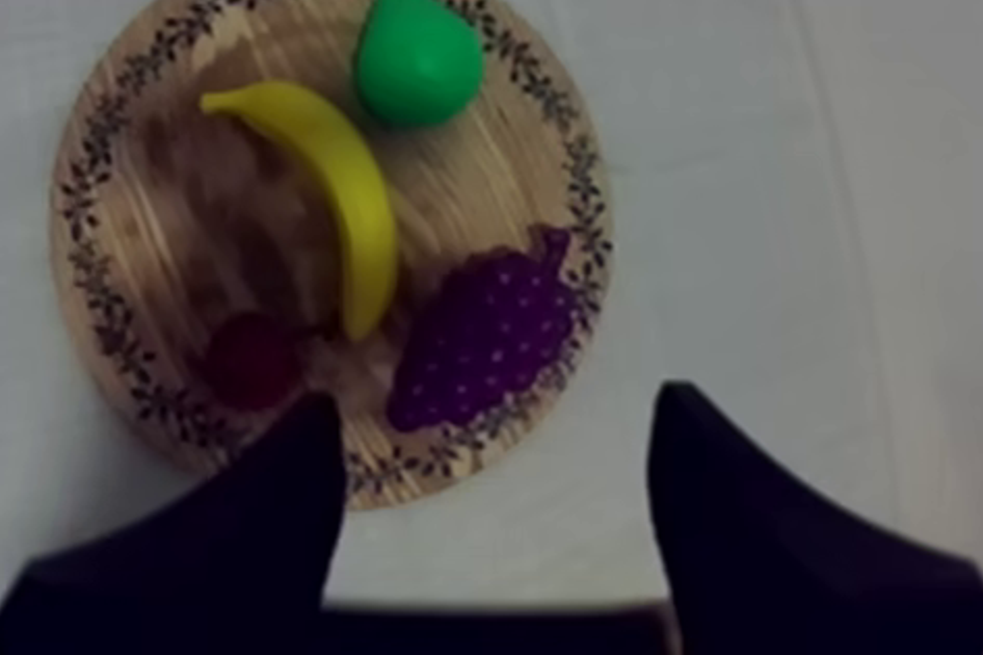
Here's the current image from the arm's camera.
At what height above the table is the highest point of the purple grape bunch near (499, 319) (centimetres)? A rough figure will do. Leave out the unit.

5

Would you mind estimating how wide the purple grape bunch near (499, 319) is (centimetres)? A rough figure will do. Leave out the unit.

7

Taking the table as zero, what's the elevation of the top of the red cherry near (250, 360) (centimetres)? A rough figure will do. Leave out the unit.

4

